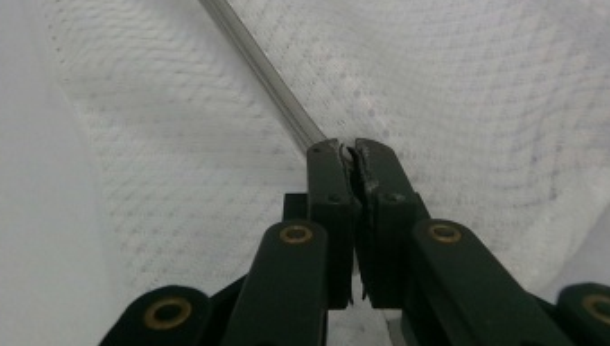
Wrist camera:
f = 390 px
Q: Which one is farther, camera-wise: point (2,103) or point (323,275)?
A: point (2,103)
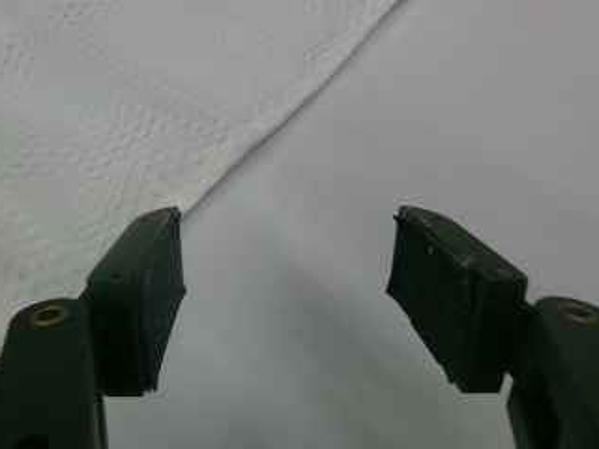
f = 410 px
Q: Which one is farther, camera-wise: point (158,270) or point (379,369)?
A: point (379,369)
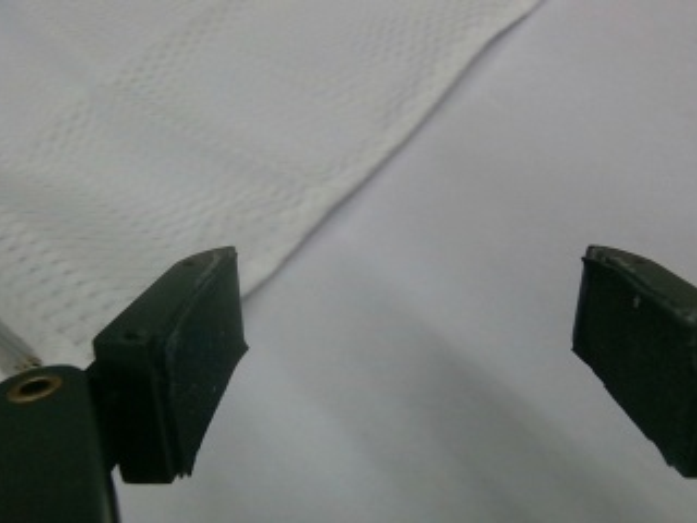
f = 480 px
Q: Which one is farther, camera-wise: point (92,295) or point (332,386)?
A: point (92,295)
